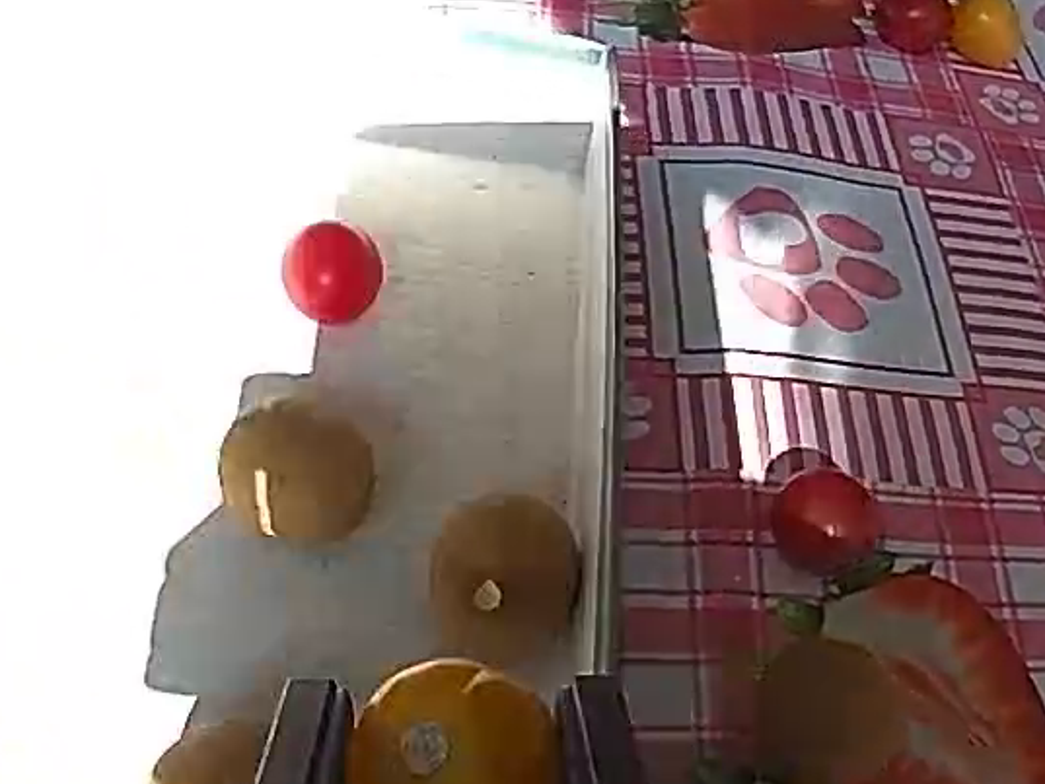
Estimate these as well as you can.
If you widened the canvas to add room next to the tan round fruit at (296, 473) on the side away from the orange fruit at (458, 746), which edge would you extend, right or left?
A. right
B. left
-> B.
Which side of the tan round fruit at (296, 473) would you tap to send it away from the middle of the picture, right or left?
A. left
B. right
-> B.
Zoomed in at the top of this image and scrolling down, which of the tan round fruit at (296, 473) or the orange fruit at (458, 746) comes into view first?
A. the orange fruit
B. the tan round fruit
-> B.
